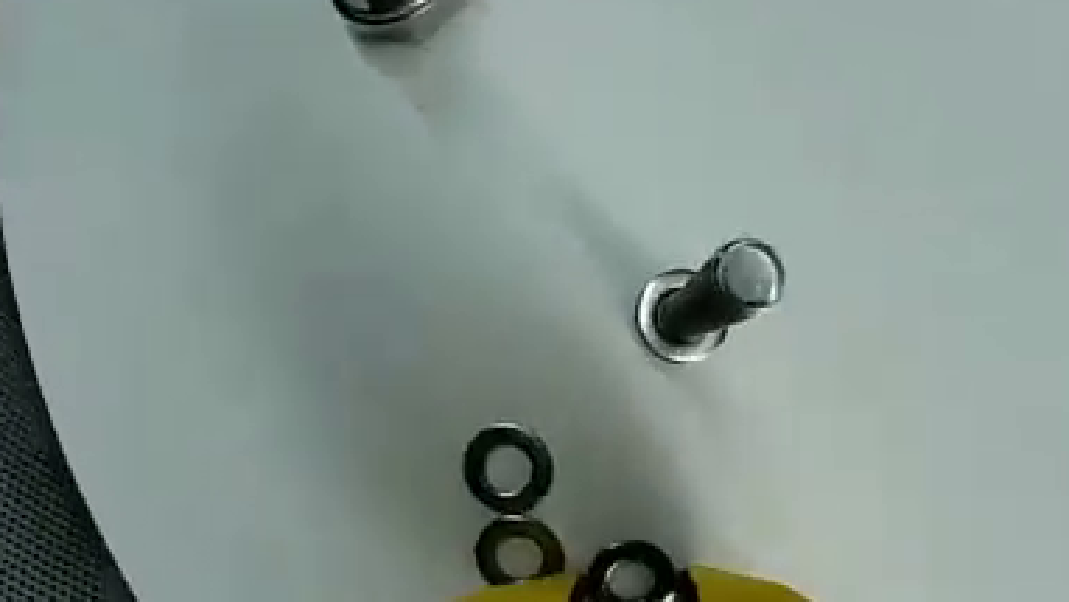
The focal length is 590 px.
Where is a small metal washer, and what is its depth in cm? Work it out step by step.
Pixel: (502, 435)
Opposite edges: (476, 436), (539, 499)
Size in the image = sqrt((539 - 476)**2 + (499 - 436)**2) = 89 px
Physical size ~ 1.9 cm
Depth = focal length * physical size / size in the image = 590 * 1.9 / 89 = 12.6 cm
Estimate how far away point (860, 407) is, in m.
0.12
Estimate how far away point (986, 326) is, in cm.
12.8
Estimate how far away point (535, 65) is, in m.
0.13
